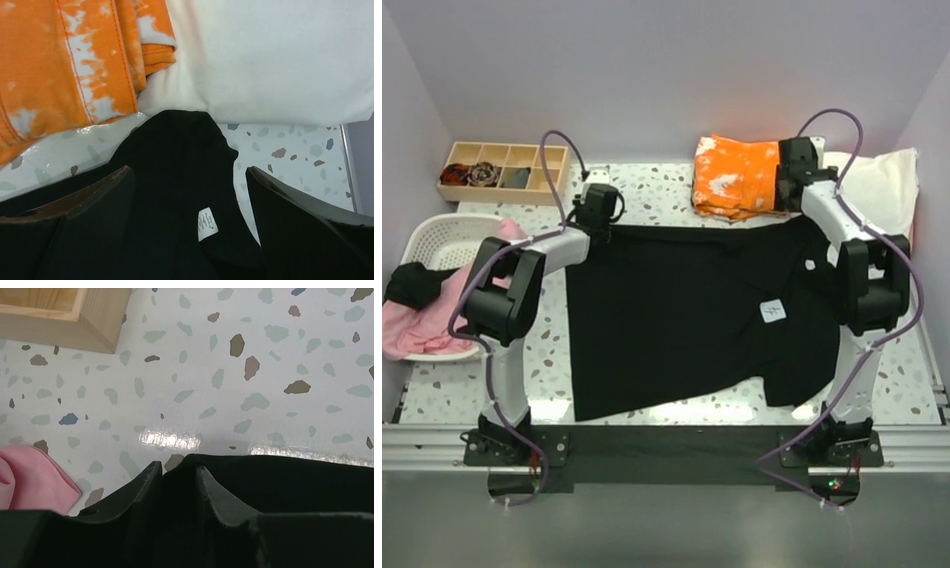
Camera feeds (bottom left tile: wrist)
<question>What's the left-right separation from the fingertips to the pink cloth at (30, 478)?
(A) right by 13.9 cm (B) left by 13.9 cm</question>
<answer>B</answer>
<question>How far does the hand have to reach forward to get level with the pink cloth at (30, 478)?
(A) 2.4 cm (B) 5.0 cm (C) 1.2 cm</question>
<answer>A</answer>
